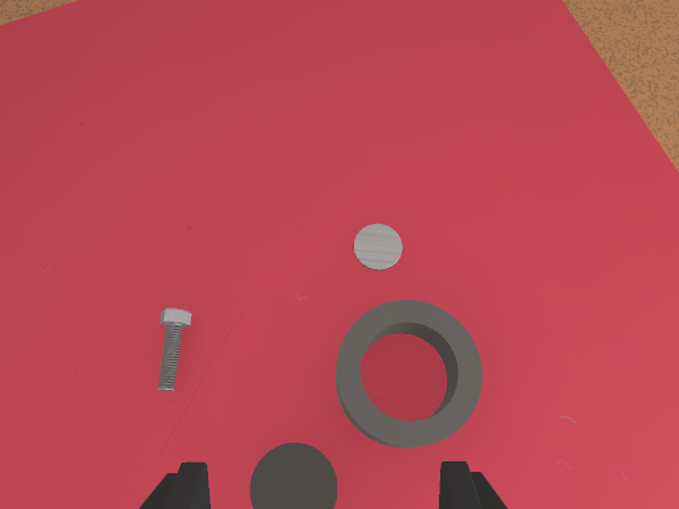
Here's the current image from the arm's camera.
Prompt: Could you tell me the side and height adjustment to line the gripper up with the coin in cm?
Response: right 1.7 centimetres / up 1.6 centimetres

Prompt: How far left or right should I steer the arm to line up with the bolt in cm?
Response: left 5.5 centimetres

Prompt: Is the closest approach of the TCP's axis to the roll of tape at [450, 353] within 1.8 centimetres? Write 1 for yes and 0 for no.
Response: 0

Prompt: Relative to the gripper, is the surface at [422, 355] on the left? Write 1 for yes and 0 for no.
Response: 0

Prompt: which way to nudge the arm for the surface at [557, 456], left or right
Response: right

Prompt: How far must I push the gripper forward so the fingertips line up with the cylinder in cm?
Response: ~3.8 centimetres

